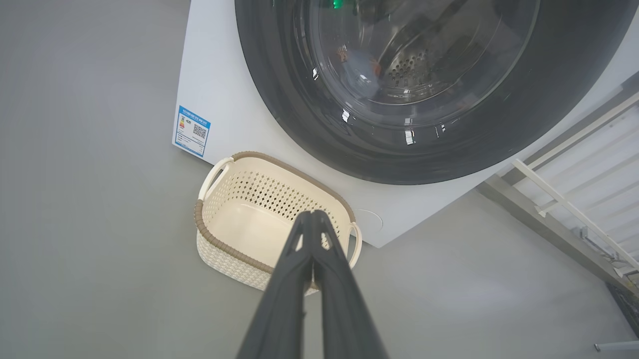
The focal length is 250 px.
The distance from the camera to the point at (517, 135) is 340 mm.
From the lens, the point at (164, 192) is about 482 mm away.
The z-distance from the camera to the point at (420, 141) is 396 mm.
